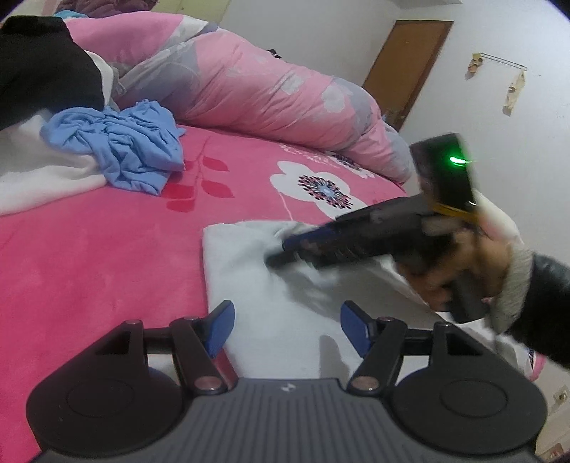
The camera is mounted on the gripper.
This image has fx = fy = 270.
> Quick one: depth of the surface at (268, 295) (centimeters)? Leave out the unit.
19.4
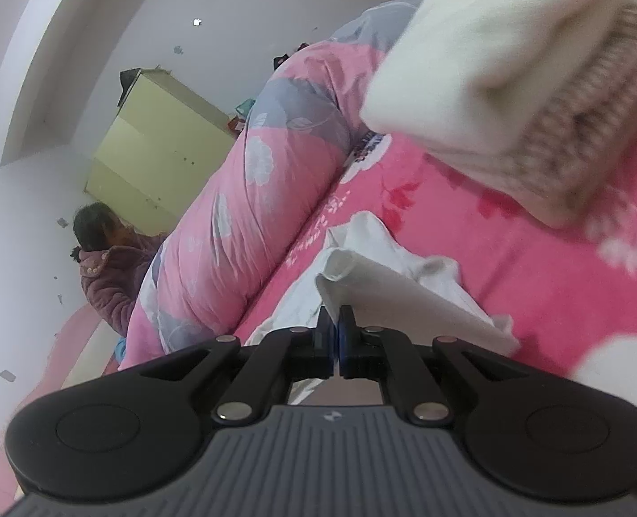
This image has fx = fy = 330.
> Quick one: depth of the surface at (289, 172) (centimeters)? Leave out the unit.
68.8
